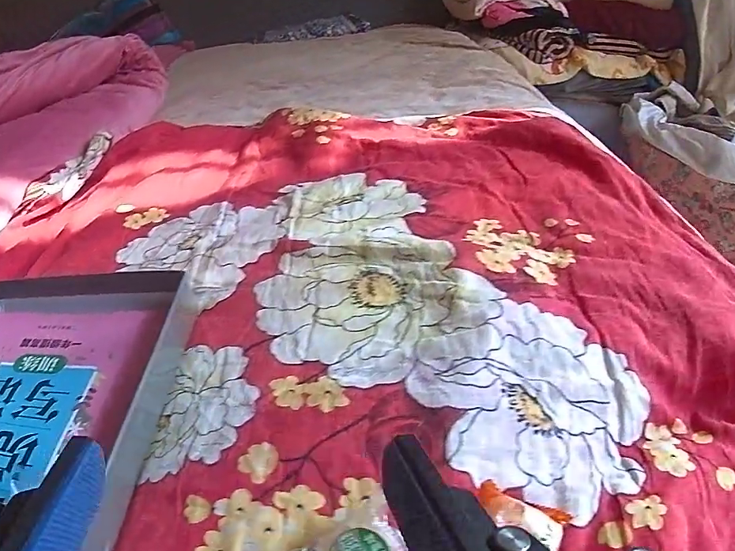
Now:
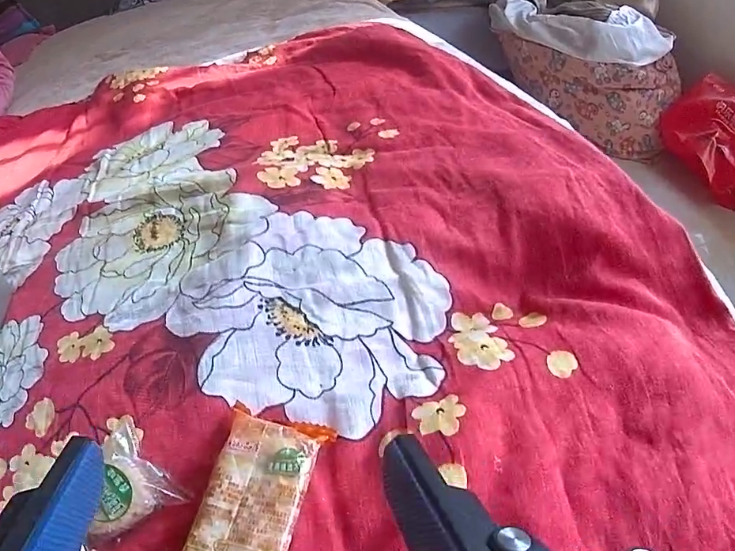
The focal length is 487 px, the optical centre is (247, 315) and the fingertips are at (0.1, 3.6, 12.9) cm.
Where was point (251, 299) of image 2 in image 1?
[494, 381]
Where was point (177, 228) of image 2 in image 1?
[396, 289]
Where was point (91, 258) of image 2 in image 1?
[300, 300]
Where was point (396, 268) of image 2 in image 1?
[611, 374]
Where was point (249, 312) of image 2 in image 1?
[493, 394]
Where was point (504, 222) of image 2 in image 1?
[692, 347]
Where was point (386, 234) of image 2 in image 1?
[603, 341]
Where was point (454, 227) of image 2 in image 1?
[654, 344]
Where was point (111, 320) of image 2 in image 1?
[337, 373]
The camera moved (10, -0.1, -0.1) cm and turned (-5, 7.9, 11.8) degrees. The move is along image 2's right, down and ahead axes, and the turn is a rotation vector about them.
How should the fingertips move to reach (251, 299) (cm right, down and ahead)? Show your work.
In image 1: (494, 381)
Lens distortion: too large to triangulate
Depth by eye ~ 25.5 cm
Right of the camera = (x - centre x) * depth / focal length = (251 - 247) * 25.5 / 487 = 0.2 cm
Down from the camera = (y - centre y) * depth / focal length = (299 - 315) * 25.5 / 487 = -0.8 cm
From the fingertips = (right, down, depth) - fingertips = (0.2, -0.8, 25.5) - (0.1, 3.6, 12.9) = (0.1, -4.4, 12.6) cm
If I closed now, would that point be between the fingertips? no
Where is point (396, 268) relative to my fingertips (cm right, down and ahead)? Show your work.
In image 1: (611, 374)
Lens distortion: too large to triangulate
Depth by eye ~ 24.8 cm
Right of the camera ~ 7.9 cm
Down from the camera ~ -2.5 cm
From the fingertips = (right, down, depth) - fingertips = (7.9, -2.5, 24.8) - (0.1, 3.6, 12.9) = (7.8, -6.1, 11.9) cm
If I closed now, would that point be between the fingertips? no
